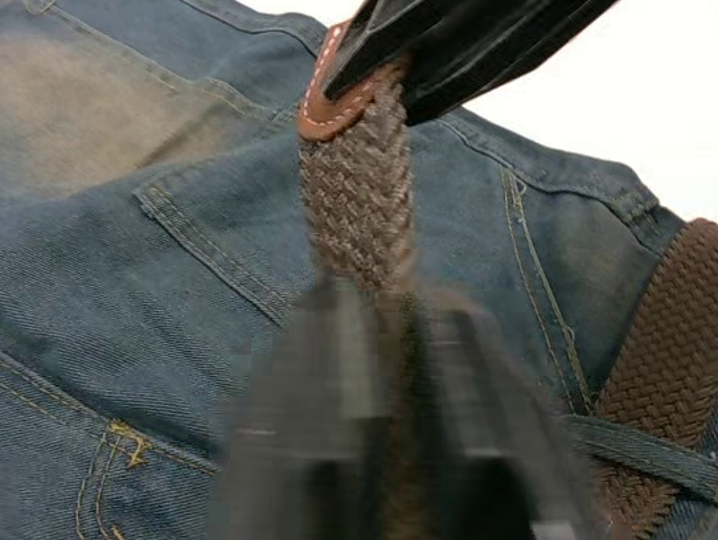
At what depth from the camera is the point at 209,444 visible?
19.3cm

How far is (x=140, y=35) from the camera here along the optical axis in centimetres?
35.3

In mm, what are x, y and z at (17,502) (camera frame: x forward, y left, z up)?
(182, 121, -82)

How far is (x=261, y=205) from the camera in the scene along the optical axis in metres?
0.258

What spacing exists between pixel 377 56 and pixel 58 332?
0.604 feet

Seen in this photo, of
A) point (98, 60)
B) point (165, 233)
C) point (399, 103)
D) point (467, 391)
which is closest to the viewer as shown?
point (467, 391)

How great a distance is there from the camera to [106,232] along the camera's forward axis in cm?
24.0

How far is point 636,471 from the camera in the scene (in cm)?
18.0

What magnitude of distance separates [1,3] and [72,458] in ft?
1.098

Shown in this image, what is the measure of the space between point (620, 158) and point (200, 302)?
0.243 m

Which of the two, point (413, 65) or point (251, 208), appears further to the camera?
point (251, 208)

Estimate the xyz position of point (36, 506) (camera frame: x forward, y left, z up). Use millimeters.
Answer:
(181, 114, -83)

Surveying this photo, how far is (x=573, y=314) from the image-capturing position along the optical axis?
22.6 cm

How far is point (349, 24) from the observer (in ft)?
0.359

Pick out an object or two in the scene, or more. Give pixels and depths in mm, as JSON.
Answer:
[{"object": "braided belt", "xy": [357, 191], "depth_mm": 102}]

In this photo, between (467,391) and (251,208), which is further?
(251,208)

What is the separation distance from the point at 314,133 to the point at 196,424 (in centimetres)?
13.6

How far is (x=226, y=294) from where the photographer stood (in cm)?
22.9
